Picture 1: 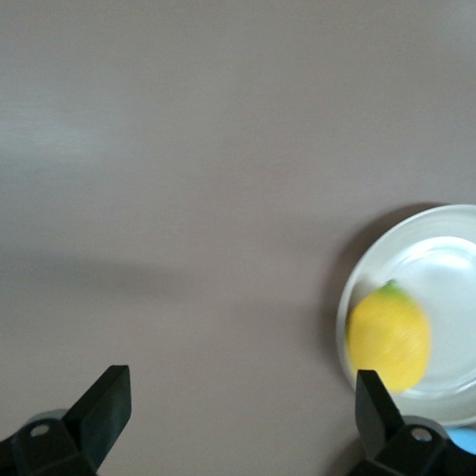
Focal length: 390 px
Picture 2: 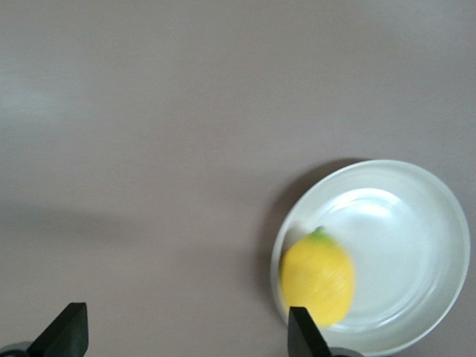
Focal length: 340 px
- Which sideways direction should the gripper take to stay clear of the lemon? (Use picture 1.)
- left
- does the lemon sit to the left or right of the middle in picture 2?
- right
